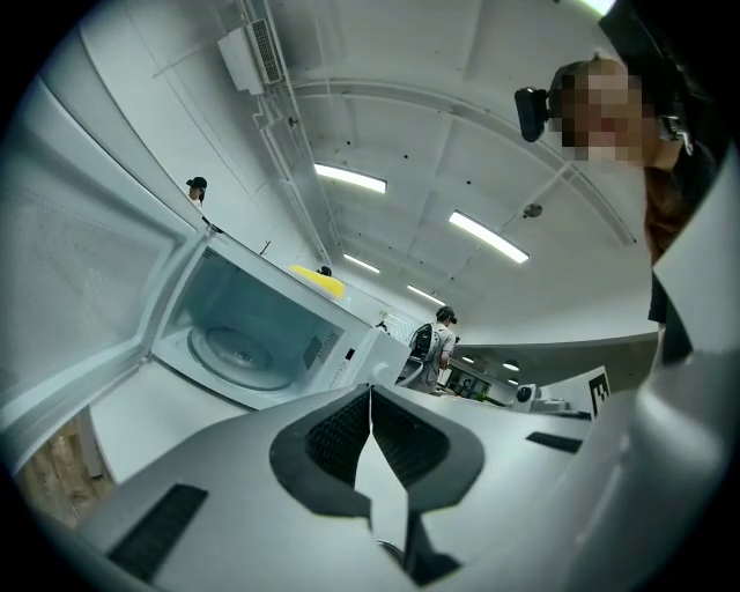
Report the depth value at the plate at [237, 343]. 0.36 m
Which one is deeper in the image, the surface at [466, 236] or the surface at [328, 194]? The surface at [328, 194]
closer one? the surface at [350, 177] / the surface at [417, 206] The surface at [350, 177]
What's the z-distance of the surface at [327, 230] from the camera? 4.70 m
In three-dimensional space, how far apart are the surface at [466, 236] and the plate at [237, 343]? 3.68 m
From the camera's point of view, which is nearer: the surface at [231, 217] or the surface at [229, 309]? The surface at [229, 309]
